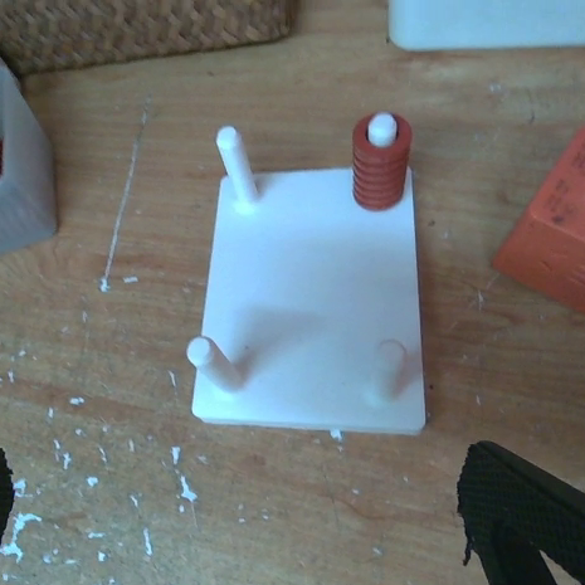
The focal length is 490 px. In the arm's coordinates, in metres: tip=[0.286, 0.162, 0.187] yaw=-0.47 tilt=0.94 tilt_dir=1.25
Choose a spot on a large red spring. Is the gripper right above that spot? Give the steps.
Large red spring: pixel (380, 166)
Where the gripper would land: (307, 513)
Error right in the picture ≈ 0.054 m
Error up in the picture ≈ 0.161 m
Picture right, in the arm's axes = (cos(yaw), sin(yaw)) = (cos(-0.47), sin(-0.47)) = (0.892, -0.453)
Picture up, in the arm's axes = (-sin(yaw), cos(yaw)) = (0.453, 0.892)
Move = error right * picture right + error up * picture up = 0.054 * (0.892, -0.453) + 0.161 * (0.453, 0.892) = (0.121, 0.119) m
Target = tip + move = (0.286, 0.162) + (0.121, 0.119) = (0.407, 0.281) m
Length of the move = sqrt(0.121^2 + 0.119^2) = 0.170 m
Lined up (within 0.02 m)? 0.170 >= 0.02, so no
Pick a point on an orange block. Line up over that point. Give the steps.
Orange block: pixel (570, 248)
Where the gripper would land: (307, 513)
Error right in the picture ≈ 0.131 m
Error up in the picture ≈ 0.107 m
Picture right, in the arm's axes = (cos(yaw), sin(yaw)) = (cos(-0.47), sin(-0.47)) = (0.892, -0.453)
Picture up, in the arm's axes = (-sin(yaw), cos(yaw)) = (0.453, 0.892)
Move = error right * picture right + error up * picture up = 0.131 * (0.892, -0.453) + 0.107 * (0.453, 0.892) = (0.165, 0.036) m
Target = tip + move = (0.286, 0.162) + (0.165, 0.036) = (0.451, 0.198) m
Length of the move = sqrt(0.165^2 + 0.036^2) = 0.169 m
Already lined up (within 0.02 m)? 0.169 >= 0.02, so no
